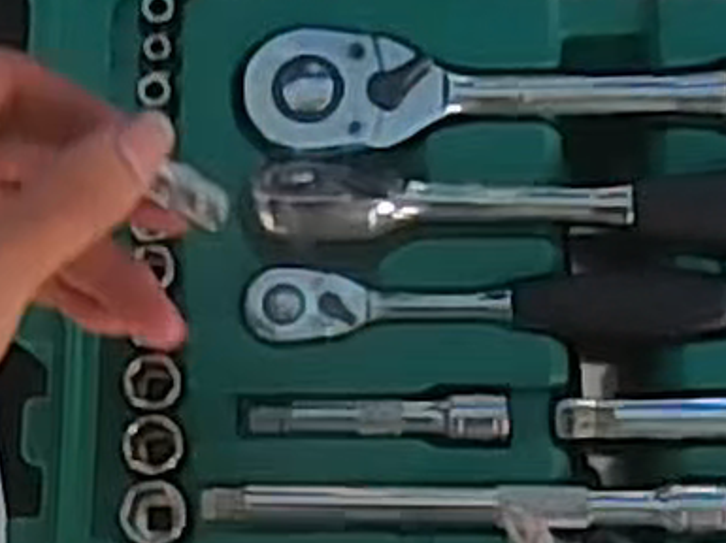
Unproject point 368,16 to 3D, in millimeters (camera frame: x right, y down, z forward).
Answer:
(2, -79, 449)

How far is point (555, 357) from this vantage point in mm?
421

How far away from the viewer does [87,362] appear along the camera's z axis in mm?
417

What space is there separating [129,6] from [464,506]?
18.8cm

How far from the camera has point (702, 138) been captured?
443 mm

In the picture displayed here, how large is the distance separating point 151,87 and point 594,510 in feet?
0.609

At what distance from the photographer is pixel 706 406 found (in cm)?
41.6

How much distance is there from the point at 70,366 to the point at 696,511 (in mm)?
187

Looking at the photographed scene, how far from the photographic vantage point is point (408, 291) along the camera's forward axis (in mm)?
425

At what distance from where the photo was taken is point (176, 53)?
0.449 metres

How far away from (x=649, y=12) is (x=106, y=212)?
0.210m

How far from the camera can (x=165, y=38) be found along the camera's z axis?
448 mm

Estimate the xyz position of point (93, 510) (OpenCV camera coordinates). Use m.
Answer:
(-0.079, 0.070, 0.409)

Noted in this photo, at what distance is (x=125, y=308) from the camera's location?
0.352m

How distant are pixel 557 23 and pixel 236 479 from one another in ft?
0.574

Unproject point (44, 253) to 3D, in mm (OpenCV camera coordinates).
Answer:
(-71, -4, 316)

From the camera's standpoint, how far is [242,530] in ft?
1.337
